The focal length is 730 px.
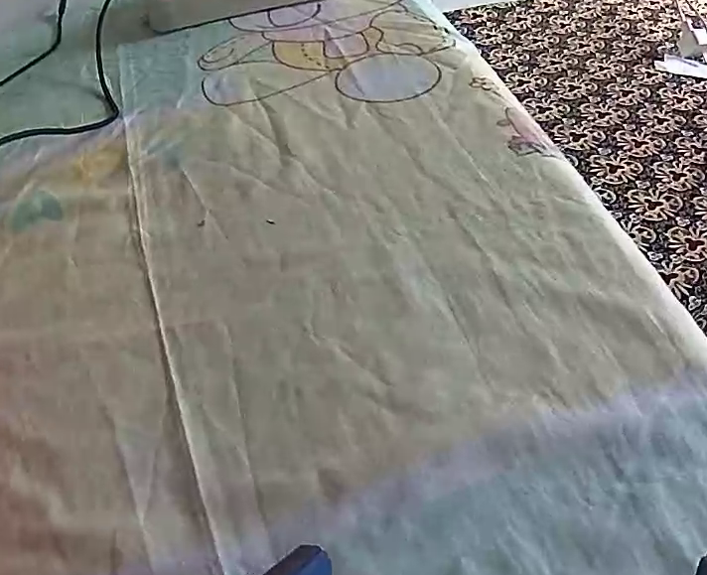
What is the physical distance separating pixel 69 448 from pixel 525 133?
283mm

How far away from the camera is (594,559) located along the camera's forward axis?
226 mm

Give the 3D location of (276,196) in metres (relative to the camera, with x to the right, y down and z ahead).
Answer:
(-0.041, -0.048, 0.384)

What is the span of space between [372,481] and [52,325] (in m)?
0.184

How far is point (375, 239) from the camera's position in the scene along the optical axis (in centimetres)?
35.1

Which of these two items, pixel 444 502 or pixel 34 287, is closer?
pixel 444 502

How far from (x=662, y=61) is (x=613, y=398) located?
1.759 ft

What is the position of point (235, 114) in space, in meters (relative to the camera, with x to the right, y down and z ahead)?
(-0.075, -0.106, 0.447)

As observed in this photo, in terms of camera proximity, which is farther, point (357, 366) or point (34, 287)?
point (34, 287)

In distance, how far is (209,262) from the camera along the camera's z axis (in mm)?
355

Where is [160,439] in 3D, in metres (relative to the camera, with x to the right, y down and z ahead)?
(-0.079, 0.058, 0.287)

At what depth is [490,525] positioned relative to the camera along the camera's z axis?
0.242m

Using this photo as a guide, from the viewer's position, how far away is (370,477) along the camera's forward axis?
262mm

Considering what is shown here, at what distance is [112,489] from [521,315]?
18.3cm

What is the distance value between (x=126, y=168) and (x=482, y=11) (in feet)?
1.652

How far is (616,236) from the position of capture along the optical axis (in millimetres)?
335

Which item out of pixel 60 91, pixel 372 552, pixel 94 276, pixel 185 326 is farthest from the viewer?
pixel 60 91

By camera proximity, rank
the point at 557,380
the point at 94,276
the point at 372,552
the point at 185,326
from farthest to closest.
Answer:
the point at 94,276 → the point at 185,326 → the point at 557,380 → the point at 372,552

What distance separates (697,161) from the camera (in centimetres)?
56.4

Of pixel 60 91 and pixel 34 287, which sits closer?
pixel 34 287

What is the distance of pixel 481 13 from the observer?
77.5 cm

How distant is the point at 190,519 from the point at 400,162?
0.217 m

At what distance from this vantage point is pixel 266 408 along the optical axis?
0.290 meters
